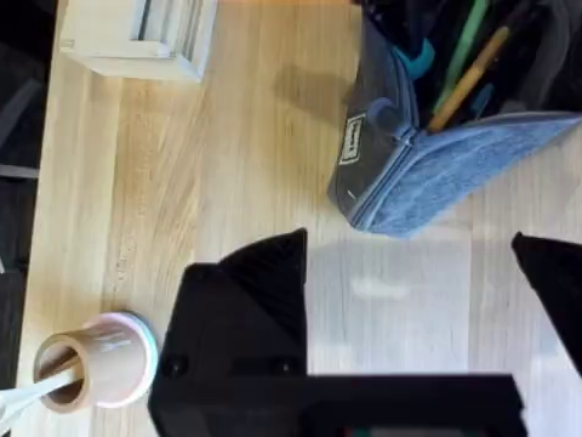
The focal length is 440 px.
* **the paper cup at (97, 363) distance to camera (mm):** 342
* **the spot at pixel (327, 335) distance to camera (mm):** 352
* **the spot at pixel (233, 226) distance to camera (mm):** 390
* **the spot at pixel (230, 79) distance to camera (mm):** 407
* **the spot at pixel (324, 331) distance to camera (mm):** 353
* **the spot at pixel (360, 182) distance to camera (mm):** 291
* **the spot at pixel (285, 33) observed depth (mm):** 395
